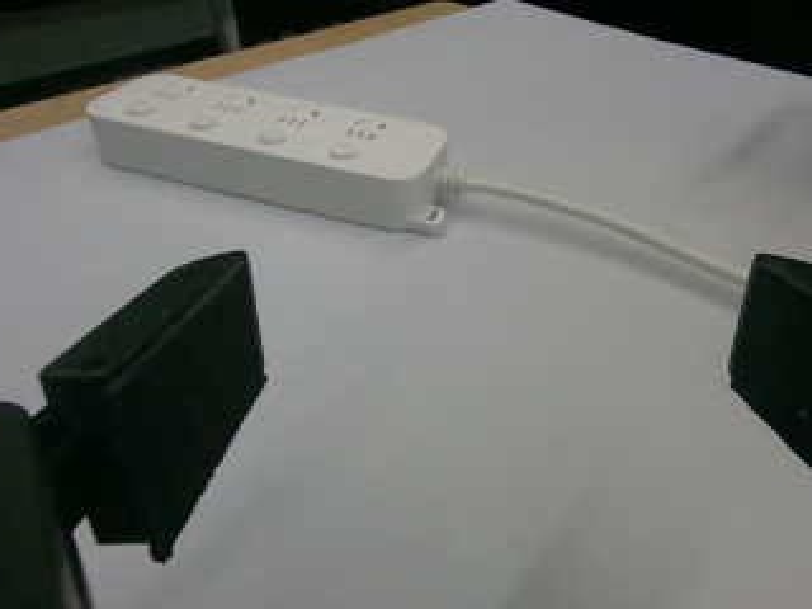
At full length, the power strip @ (343, 163) measures close to 20.0cm.
The power strip @ (343, 163) lies at roughly 28.1cm from the camera.
